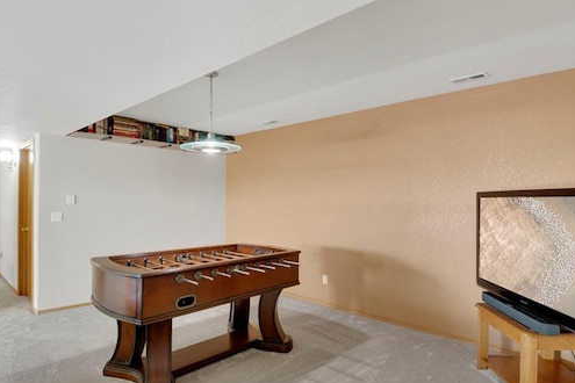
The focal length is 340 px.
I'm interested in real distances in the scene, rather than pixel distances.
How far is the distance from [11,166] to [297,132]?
4.48 m

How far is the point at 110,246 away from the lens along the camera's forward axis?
4.43 meters

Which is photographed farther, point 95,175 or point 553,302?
point 95,175

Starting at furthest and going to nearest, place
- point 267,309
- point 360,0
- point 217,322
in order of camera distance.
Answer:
point 217,322
point 267,309
point 360,0

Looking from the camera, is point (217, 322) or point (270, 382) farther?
point (217, 322)

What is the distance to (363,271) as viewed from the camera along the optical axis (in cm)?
405

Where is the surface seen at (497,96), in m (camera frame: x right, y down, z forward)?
(1.90, -0.85, 3.19)

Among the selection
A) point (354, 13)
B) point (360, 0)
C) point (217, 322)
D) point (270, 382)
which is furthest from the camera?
point (217, 322)

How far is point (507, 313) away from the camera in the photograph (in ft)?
8.33

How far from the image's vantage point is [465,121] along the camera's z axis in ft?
11.1

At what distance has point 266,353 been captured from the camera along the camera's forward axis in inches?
117

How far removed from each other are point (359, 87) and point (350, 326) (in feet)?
8.07

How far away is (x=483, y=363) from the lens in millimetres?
2764

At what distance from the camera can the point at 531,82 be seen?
119 inches

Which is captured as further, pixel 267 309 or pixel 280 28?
pixel 267 309

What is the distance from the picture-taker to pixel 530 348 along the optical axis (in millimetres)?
2202

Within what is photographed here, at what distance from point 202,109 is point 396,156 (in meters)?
2.30

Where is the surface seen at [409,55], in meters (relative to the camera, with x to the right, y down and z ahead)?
(0.89, -0.99, 2.56)

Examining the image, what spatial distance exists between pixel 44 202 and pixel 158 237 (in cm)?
149

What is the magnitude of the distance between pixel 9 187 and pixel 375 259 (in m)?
5.67

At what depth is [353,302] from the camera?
13.6 ft

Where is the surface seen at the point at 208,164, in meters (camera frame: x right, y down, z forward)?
(-1.29, -0.44, 5.52)

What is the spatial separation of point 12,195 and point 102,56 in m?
4.65
